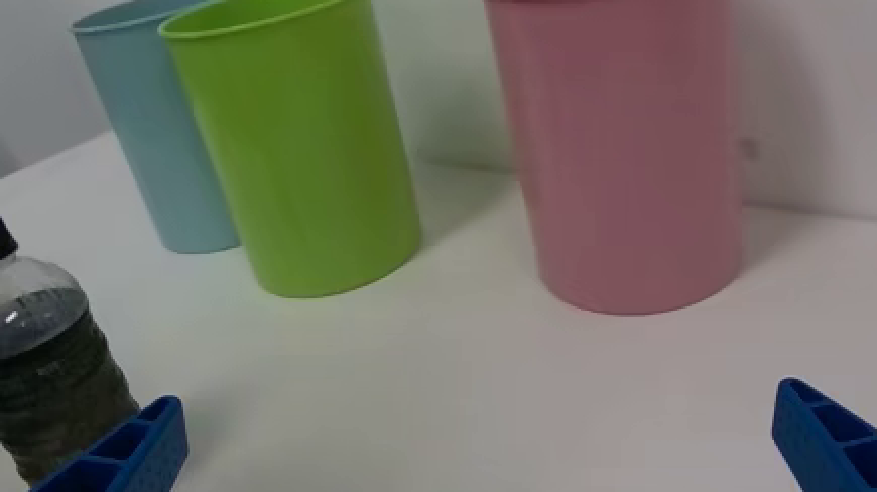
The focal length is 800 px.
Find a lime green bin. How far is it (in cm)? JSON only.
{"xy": [297, 115], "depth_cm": 57.0}
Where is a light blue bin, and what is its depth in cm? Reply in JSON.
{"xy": [126, 57], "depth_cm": 66.2}
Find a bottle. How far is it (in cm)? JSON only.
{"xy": [59, 380], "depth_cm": 41.0}
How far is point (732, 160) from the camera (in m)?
0.528
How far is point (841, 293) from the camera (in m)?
0.514
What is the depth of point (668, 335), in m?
0.510
